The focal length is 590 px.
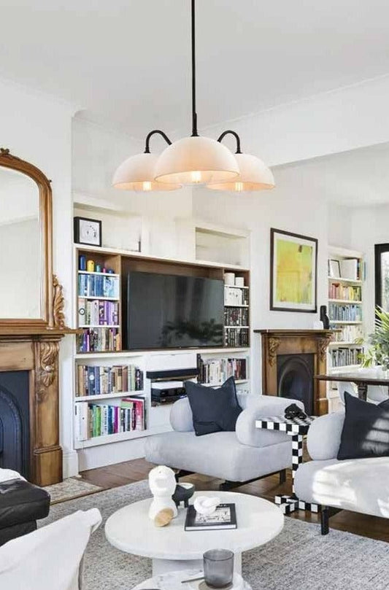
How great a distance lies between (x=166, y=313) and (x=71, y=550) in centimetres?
426

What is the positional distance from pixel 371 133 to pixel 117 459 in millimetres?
3405

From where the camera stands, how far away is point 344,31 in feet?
11.7

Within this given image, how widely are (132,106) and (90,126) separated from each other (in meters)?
0.59

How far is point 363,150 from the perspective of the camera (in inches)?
177

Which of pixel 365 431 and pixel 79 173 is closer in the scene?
pixel 365 431

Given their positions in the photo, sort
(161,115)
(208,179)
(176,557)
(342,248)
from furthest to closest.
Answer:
(342,248), (161,115), (208,179), (176,557)

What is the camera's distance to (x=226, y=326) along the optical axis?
630cm

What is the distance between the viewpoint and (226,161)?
274cm

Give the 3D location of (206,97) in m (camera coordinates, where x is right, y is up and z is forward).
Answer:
(0.10, 1.53, 4.60)

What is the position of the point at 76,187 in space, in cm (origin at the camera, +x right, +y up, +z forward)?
(-101, 93, 511)

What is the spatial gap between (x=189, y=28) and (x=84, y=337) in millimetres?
2579

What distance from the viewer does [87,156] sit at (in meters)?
5.21

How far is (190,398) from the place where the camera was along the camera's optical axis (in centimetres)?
440

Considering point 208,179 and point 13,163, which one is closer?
point 208,179

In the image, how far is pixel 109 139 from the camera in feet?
17.7

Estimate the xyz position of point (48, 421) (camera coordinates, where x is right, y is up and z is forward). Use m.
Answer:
(-1.10, -0.96, 4.49)

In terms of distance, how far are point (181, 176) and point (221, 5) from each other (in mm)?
997

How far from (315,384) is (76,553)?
6.37 meters

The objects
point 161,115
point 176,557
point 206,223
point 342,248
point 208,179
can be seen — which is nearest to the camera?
point 176,557

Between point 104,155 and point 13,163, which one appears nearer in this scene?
point 13,163

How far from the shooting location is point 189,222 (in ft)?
19.4

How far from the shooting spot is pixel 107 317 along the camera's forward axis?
5184 mm
